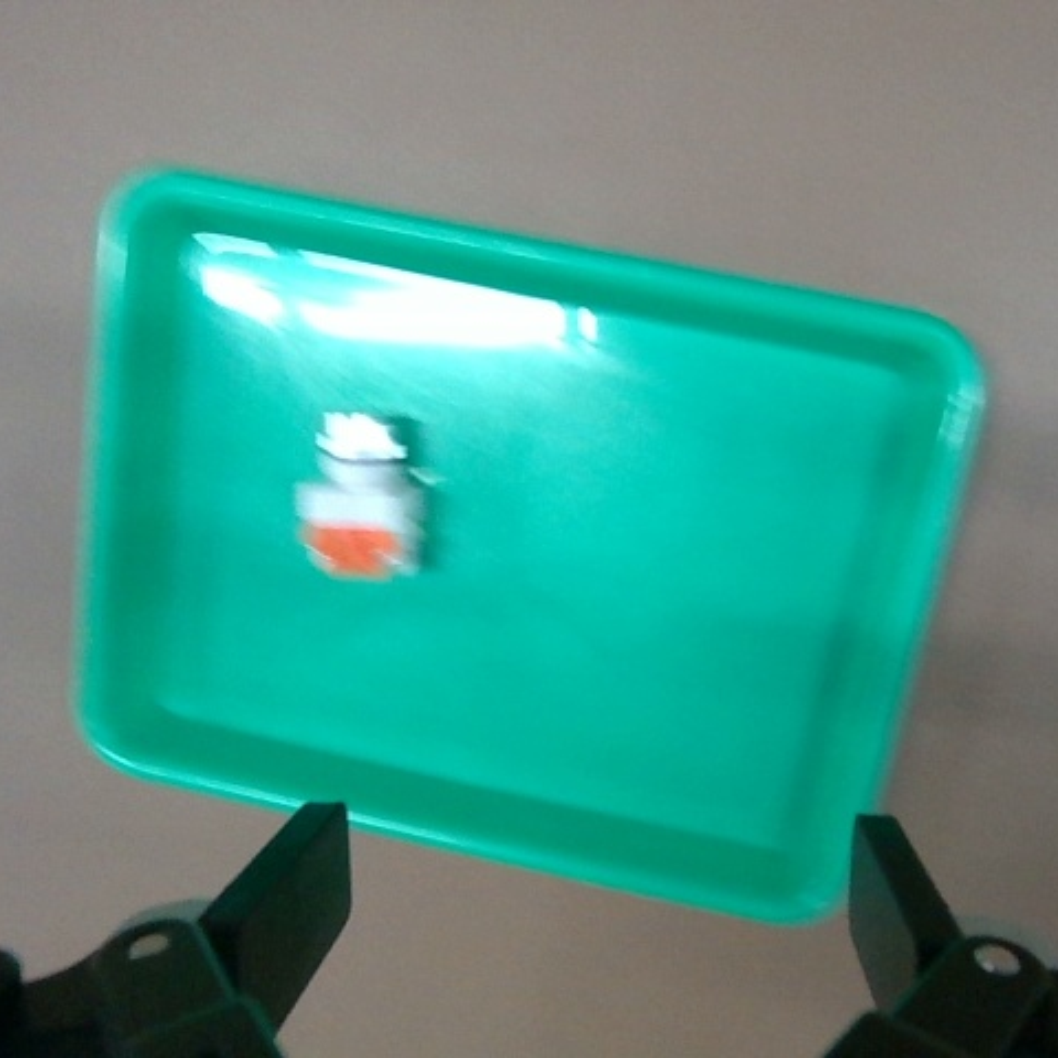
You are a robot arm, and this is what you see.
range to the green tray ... 360 mm
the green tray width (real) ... 334 mm
